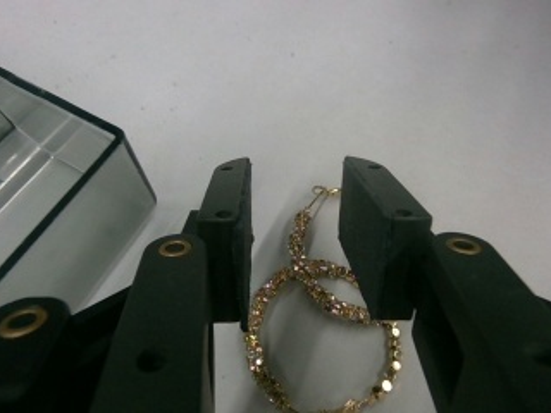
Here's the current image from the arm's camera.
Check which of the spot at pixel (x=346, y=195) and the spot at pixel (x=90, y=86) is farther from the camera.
The spot at pixel (x=90, y=86)
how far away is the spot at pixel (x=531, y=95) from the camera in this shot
0.148 meters
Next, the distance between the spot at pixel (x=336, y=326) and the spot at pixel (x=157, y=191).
0.073 meters
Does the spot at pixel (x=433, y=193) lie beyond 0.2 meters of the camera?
Nope
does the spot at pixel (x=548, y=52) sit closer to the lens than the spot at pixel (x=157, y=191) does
Nope
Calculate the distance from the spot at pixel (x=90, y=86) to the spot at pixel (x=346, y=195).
0.114 meters
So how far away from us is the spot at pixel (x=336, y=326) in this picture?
0.109 meters
